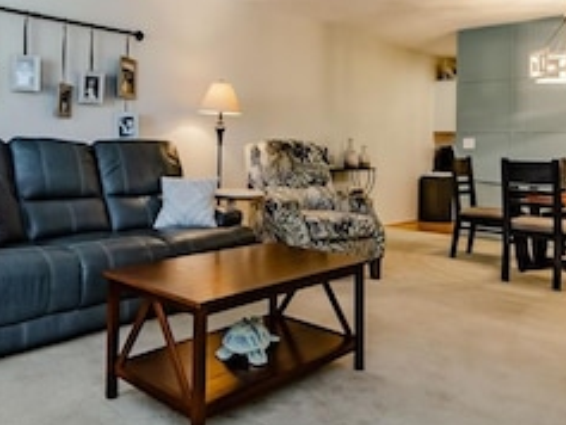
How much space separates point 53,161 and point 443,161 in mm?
6466

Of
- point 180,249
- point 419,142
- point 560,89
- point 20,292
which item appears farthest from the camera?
point 419,142

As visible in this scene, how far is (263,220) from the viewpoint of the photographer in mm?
4466

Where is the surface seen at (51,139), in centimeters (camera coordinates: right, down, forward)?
(-157, -49, 351)

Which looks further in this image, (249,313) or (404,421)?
(249,313)

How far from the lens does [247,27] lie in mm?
5383

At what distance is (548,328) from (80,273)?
2.57 m

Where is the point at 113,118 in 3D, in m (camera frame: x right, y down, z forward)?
(-1.37, -0.75, 4.23)

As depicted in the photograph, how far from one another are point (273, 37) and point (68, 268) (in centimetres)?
380

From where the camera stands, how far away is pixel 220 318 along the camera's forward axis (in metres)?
3.35

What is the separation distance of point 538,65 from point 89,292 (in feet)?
13.9

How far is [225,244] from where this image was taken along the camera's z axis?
3.61 meters

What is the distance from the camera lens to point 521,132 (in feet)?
21.9

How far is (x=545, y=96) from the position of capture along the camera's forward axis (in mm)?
6498

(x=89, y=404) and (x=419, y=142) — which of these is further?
(x=419, y=142)

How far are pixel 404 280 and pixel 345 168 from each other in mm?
2450

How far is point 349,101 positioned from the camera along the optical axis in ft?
22.5

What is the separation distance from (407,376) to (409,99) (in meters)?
5.93

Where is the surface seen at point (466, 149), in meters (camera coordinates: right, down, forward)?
(2.02, -0.79, 7.04)

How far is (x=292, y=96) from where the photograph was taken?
604 cm

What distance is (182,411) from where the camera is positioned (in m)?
1.94

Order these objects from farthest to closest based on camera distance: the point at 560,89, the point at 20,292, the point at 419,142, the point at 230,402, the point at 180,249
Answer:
the point at 419,142, the point at 560,89, the point at 180,249, the point at 20,292, the point at 230,402

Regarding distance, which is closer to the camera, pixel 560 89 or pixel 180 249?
pixel 180 249
